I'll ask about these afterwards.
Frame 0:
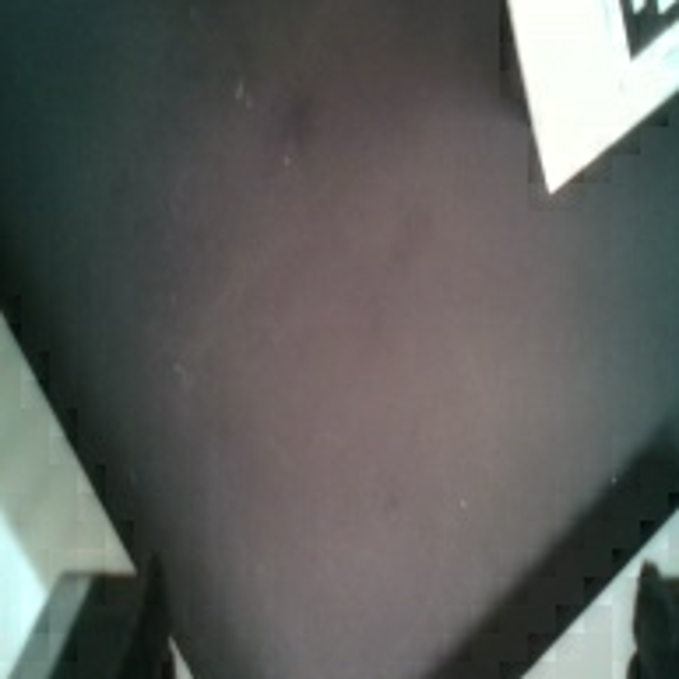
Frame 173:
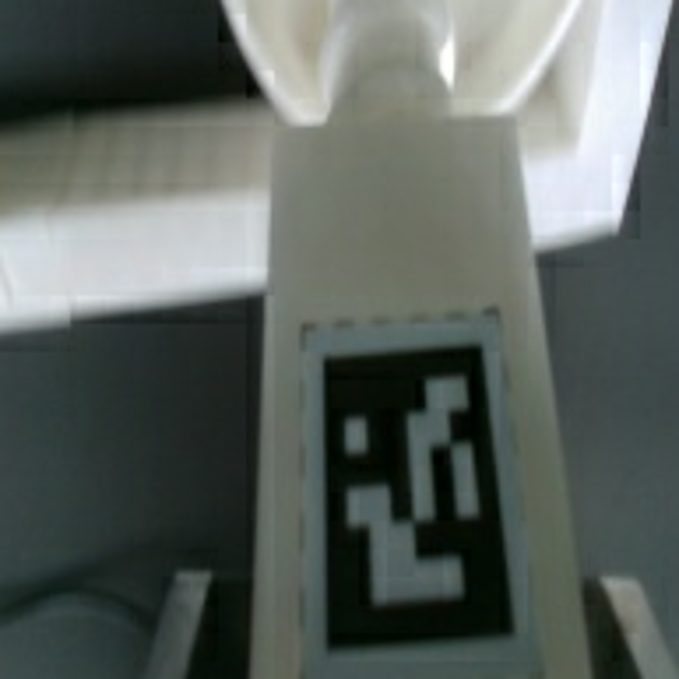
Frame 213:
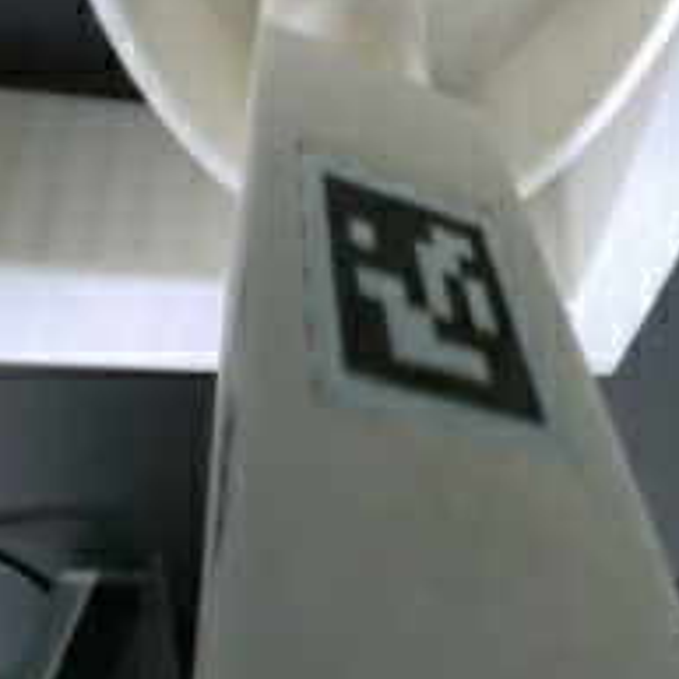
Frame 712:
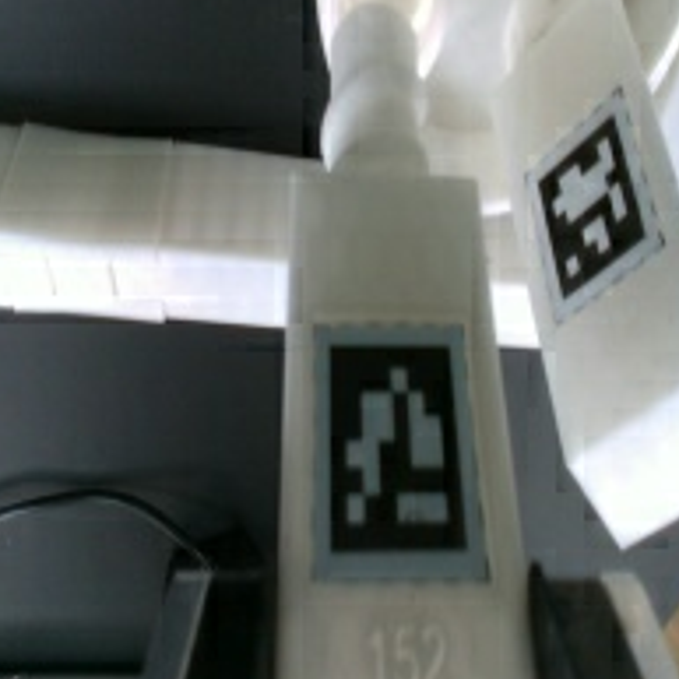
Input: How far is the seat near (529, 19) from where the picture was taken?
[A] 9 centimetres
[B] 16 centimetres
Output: [B]
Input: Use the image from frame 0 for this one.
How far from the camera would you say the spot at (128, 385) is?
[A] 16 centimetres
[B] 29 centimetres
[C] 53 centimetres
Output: [A]
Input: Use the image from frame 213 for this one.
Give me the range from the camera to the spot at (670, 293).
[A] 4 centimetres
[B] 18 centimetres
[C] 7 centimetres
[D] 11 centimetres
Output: [B]
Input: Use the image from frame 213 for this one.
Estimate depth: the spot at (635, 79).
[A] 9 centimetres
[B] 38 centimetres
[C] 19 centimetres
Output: [A]
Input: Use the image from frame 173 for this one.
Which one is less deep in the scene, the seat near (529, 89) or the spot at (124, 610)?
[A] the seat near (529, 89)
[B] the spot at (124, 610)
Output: [A]
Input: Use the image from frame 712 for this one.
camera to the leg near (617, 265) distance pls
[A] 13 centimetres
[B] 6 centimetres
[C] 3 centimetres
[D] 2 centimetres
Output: [A]
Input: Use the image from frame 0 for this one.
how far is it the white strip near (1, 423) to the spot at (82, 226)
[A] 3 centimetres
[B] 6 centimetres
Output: [A]
